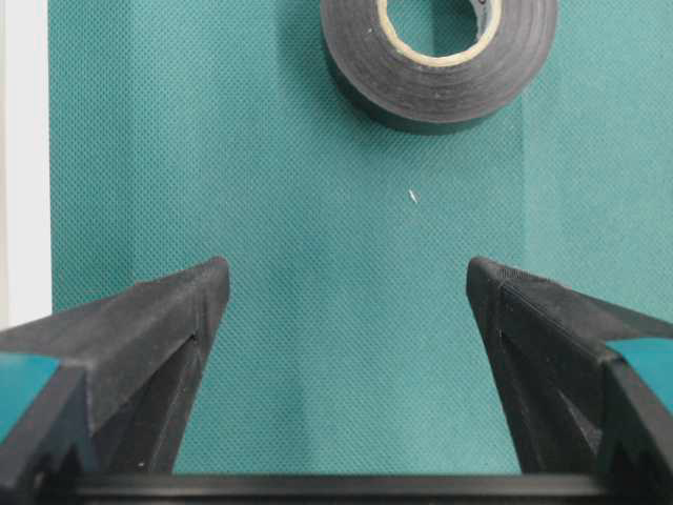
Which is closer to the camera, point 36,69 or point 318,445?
point 36,69

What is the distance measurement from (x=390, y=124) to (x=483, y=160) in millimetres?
32

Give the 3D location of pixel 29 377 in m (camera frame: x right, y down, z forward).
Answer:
(-0.041, 0.018, 0.093)

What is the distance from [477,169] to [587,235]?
41 mm

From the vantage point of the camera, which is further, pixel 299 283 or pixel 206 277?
pixel 299 283

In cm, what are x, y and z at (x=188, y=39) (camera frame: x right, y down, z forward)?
(-4.3, -6.6, 21.2)

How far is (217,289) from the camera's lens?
0.156m

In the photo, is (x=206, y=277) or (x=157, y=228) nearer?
(x=206, y=277)

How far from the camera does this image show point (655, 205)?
21.5 cm

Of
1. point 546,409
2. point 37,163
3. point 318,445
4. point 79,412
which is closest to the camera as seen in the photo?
point 79,412

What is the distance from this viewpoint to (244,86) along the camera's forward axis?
0.695 ft

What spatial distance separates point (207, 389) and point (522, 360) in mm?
105

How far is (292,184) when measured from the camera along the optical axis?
21.1 centimetres

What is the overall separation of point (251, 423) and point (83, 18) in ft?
0.450

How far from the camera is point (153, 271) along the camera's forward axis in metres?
0.207

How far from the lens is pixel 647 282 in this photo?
213 millimetres

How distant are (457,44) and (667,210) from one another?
0.086 m

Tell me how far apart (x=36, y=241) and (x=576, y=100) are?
16.7 centimetres

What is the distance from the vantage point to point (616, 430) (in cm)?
8.9

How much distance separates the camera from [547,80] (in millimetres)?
216

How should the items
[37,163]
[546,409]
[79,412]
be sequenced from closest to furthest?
[79,412], [546,409], [37,163]

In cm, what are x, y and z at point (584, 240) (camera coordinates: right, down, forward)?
(8.3, -0.3, 21.3)

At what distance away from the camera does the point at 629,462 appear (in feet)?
0.282
